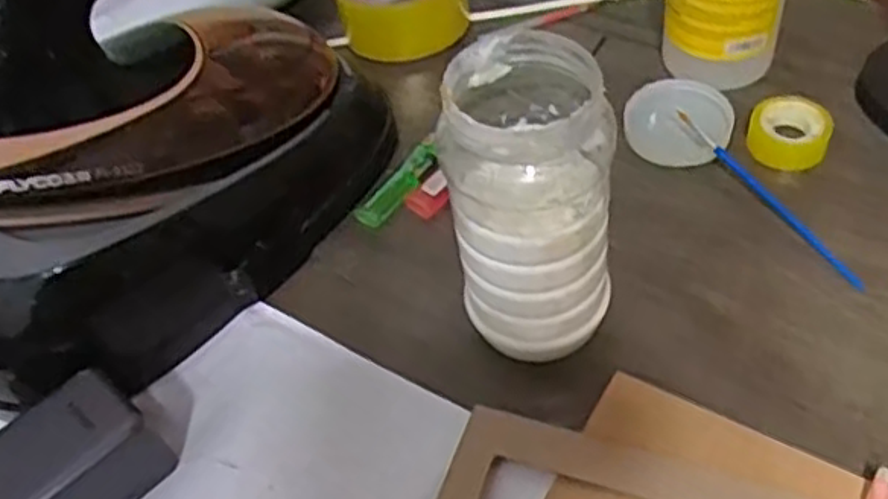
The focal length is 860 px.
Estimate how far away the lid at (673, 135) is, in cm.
57.2
